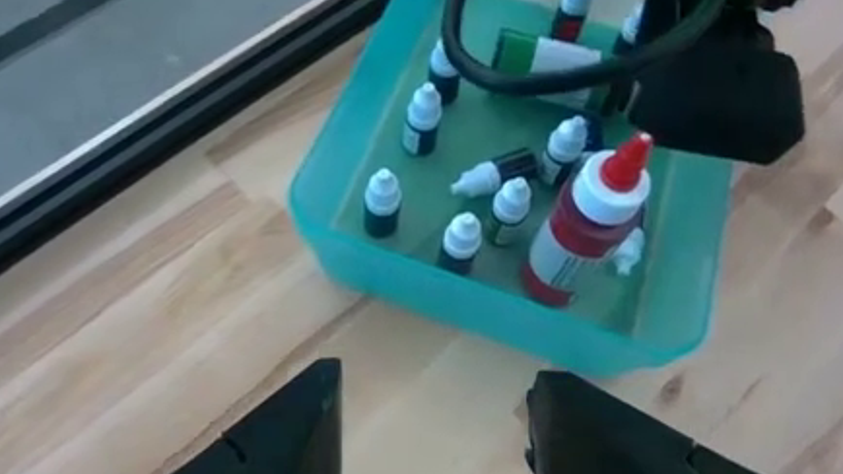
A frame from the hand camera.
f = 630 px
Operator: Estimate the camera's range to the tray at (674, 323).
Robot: 28 centimeters
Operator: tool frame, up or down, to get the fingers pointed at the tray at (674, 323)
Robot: down
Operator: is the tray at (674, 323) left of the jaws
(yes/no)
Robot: no
